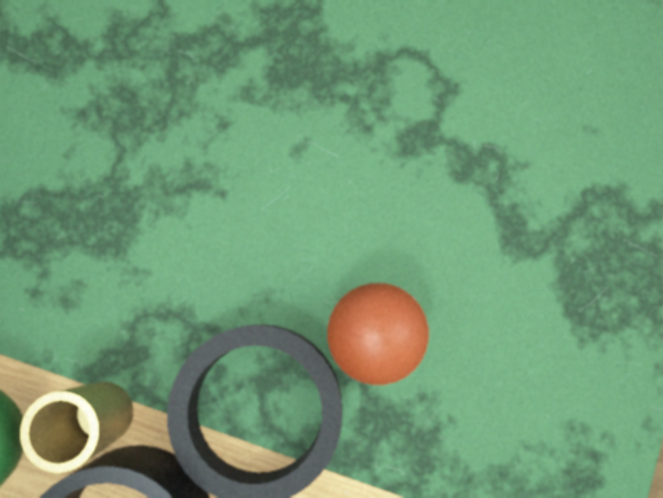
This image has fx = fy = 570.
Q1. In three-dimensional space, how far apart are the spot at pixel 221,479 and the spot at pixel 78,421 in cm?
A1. 10 cm

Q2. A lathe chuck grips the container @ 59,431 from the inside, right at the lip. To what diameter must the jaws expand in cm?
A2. 3 cm

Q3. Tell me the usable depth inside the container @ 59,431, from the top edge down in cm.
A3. 5 cm

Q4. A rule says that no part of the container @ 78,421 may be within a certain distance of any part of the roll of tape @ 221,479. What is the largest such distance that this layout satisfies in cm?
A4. 3 cm

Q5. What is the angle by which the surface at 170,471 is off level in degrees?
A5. 90°

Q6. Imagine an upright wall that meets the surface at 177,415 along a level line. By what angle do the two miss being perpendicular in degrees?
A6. 0°

